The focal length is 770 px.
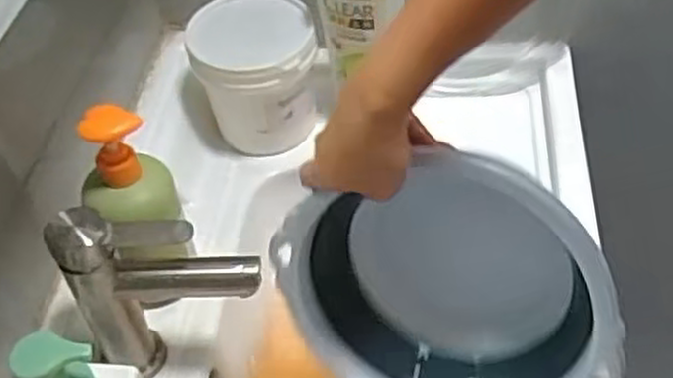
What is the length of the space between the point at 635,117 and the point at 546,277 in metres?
0.314

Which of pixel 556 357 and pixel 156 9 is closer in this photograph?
pixel 556 357

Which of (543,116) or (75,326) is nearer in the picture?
(75,326)

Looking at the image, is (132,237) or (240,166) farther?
(240,166)

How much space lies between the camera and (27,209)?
66.6 centimetres

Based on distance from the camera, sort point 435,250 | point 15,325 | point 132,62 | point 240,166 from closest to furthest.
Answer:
point 15,325 → point 435,250 → point 240,166 → point 132,62

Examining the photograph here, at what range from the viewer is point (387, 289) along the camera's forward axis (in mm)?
736

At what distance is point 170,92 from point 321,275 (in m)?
0.333

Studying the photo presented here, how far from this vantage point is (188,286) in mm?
575

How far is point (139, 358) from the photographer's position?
0.640m

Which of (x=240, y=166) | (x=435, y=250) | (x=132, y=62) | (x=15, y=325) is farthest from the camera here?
(x=132, y=62)

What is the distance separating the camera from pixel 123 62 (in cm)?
91.6

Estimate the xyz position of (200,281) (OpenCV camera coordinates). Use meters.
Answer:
(-0.100, 0.068, 0.572)

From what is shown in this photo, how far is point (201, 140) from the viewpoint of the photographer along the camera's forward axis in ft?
2.668

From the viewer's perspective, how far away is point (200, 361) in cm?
66.9

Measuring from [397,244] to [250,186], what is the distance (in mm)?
173

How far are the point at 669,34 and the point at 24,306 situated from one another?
2.316 ft

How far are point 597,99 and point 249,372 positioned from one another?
52.2 centimetres

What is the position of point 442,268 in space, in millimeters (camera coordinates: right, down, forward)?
(103, 77, 738)

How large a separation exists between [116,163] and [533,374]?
35.6cm

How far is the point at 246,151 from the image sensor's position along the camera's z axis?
0.817 m

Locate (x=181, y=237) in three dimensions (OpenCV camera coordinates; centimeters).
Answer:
(-11.0, 3.5, 55.6)

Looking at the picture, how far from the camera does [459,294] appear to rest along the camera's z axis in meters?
0.742
